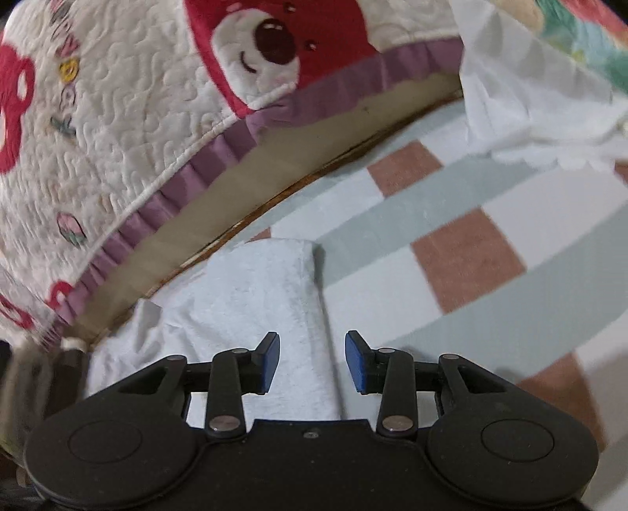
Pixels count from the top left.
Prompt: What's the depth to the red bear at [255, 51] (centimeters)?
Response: 21.3 cm.

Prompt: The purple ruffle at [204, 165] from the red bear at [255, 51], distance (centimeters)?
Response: 15.8 cm.

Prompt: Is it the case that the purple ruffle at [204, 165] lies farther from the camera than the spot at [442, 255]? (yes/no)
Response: Yes.

